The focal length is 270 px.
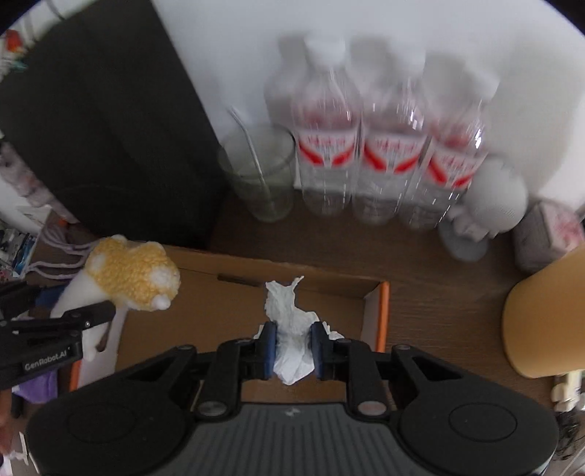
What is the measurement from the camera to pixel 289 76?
0.668ft

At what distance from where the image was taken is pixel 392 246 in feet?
1.00

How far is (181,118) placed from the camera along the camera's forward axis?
23.9 centimetres

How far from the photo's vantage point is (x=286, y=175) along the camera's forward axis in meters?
0.29

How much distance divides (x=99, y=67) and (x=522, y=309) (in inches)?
18.30

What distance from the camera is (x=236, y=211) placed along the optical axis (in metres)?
0.34

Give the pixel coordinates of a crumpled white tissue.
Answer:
(289, 322)

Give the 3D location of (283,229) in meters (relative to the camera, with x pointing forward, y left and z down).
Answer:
(0.327, 0.012, -0.041)

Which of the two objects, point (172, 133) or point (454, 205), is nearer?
point (172, 133)

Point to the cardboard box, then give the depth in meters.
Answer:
[227,308], 0.286 meters

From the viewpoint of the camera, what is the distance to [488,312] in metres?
0.26

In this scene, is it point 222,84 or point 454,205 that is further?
point 454,205

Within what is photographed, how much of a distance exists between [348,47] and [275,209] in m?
0.20

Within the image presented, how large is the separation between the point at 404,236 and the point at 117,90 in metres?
0.33

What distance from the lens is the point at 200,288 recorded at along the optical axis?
0.29m

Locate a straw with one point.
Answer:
(260, 174)

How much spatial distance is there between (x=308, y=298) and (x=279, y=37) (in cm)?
26.0

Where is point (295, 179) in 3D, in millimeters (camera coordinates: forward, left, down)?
(340, -2, -108)

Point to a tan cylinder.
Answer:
[545, 315]

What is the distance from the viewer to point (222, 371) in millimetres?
73

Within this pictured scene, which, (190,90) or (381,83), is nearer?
(381,83)
